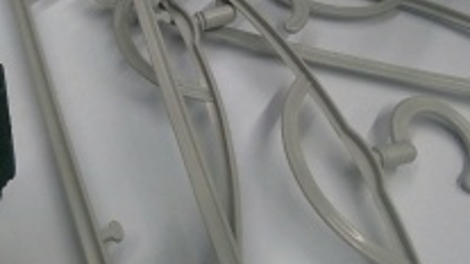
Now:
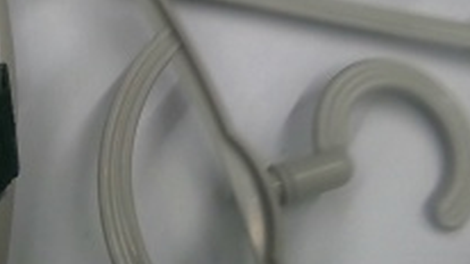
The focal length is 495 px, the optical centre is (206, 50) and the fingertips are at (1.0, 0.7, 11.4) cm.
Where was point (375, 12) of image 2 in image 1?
[415, 71]
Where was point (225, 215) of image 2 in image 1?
[347, 178]
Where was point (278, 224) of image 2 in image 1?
[382, 176]
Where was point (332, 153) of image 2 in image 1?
[404, 143]
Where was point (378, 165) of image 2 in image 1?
[426, 157]
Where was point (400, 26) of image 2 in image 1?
[430, 79]
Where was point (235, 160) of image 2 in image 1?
[352, 143]
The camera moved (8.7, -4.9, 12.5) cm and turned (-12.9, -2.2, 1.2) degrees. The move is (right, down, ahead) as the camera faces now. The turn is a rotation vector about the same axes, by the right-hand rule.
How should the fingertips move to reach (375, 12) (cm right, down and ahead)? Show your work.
In image 1: (415, 71)
Lens distortion: small
Corrected for the turn = (415, 71) rotated by (12.9, 2.2, -1.2) degrees = (441, -47)
Shift in x = 441 - 375 = 66 px
Pixels from centre = 441 - 206 = 235 px
Depth = (focal length * move right - pixels from centre * move ahead) / shift = (495 * 8.7 - 235 * 12.5) / 66 = (4306.5 - 2937.5) / 66 = 1369 / 66 = 20.7 cm
Right of the camera = (x - centre x) * depth / focal length = (375 - 206) * 20.7 / 495 = 7.1 cm
Down from the camera = (y - centre y) * depth / focal length = (12 - 50) * 20.7 / 495 = -1.6 cm
From the fingertips = (right, down, depth) - fingertips = (7.1, -1.6, 20.7) - (1.0, 0.7, 11.4) = (6.1, -2.3, 9.3) cm
Between the fingers? no
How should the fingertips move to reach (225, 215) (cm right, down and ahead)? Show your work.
In image 1: (347, 178)
Lens distortion: small
Corrected for the turn = (347, 178) rotated by (12.9, 2.2, -1.2) degrees = (365, 62)
Shift in y = 62 - 215 = -153 px
Pixels from centre = 62 - 50 = 12 px
Depth = (focal length * move down - pixels from centre * move ahead) / shift = (495 * (-4.9) - 12 * 12.5) / (-153) = (-2425.5 - 150) / (-153) = -2575.5 / (-153) = 16.8 cm
Right of the camera = (x - centre x) * depth / focal length = (225 - 206) * 16.8 / 495 = 0.6 cm
Down from the camera = (y - centre y) * depth / focal length = (215 - 50) * 16.8 / 495 = 5.6 cm
From the fingertips = (right, down, depth) - fingertips = (0.6, 5.6, 16.8) - (1.0, 0.7, 11.4) = (-0.4, 4.9, 5.4) cm
Between the fingers? no
